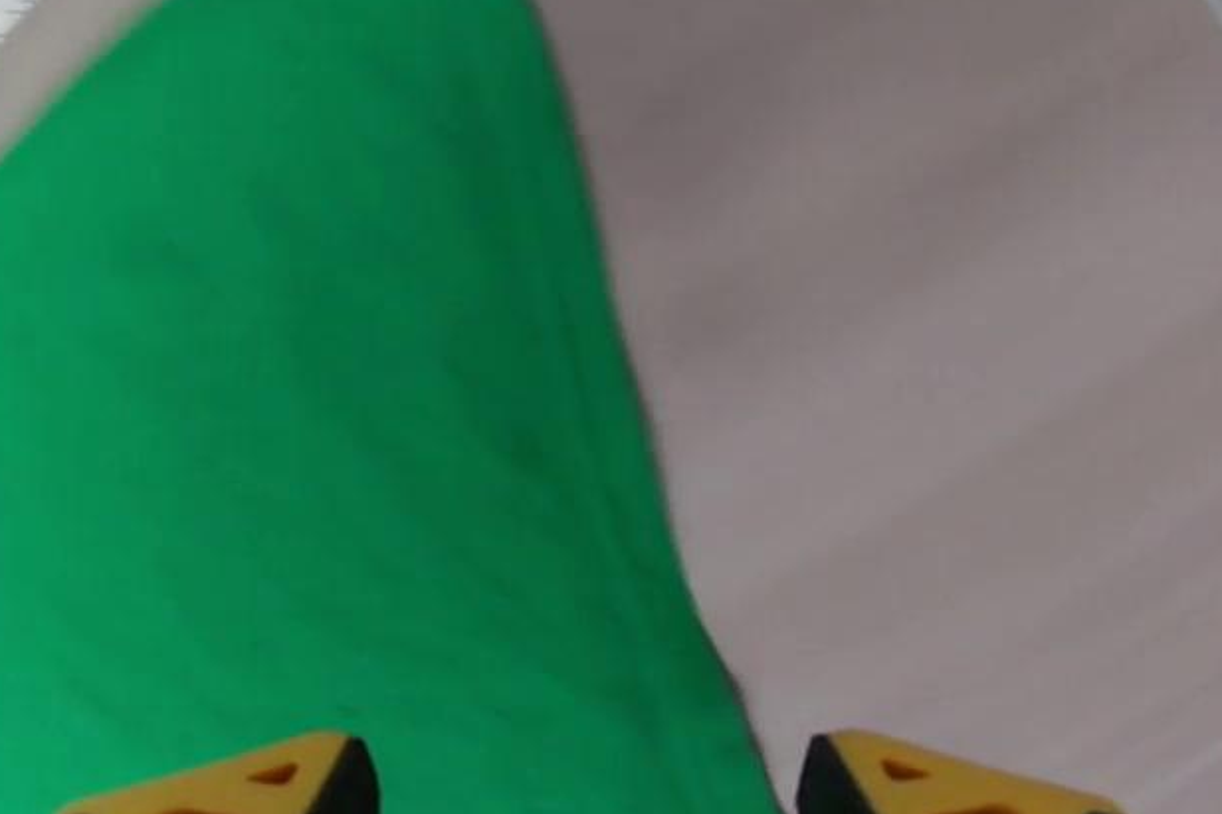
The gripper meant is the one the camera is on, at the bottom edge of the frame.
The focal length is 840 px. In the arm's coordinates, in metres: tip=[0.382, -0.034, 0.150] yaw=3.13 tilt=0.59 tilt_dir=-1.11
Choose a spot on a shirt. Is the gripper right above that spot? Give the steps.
Shirt: pixel (252, 408)
Where the gripper would land: (763, 565)
Gap right in the picture ~ -0.169 m
Gap up in the picture ~ 0.043 m
Picture right, in the arm's axes = (cos(yaw), sin(yaw)) = (cos(3.13), sin(3.13)) = (-1.000, 0.012)
Picture up, in the arm's axes = (-sin(yaw), cos(yaw)) = (-0.012, -1.000)
Move = gap right * picture right + gap up * picture up = -0.169 * (-1.000, 0.012) + 0.043 * (-0.012, -1.000) = (0.168, -0.045) m
New position = tip + move = (0.382, -0.034) + (0.168, -0.045) = (0.550, -0.079) m
Distance to move = sqrt(0.168**2 + (-0.045)**2) = 0.174 m
Lined up (within 0.02 m)? 0.174 >= 0.02, so no
